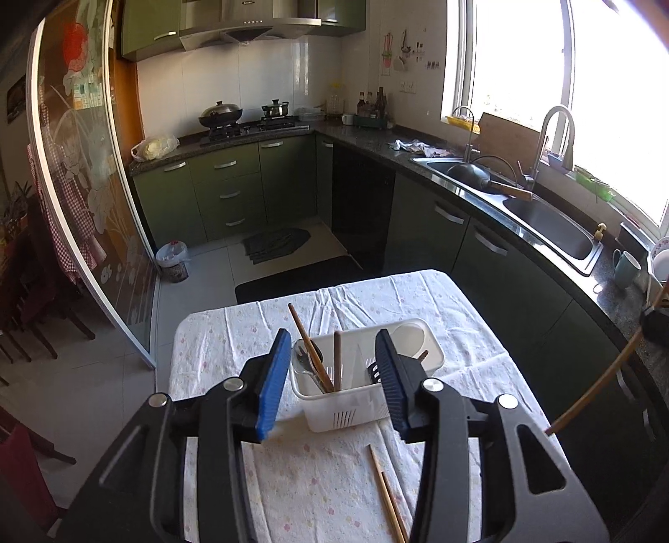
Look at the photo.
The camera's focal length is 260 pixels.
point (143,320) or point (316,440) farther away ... Point (143,320)
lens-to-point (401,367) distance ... 90 mm
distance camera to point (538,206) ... 772 mm
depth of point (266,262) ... 1736 mm
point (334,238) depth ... 1940 mm
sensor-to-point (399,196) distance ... 1023 mm
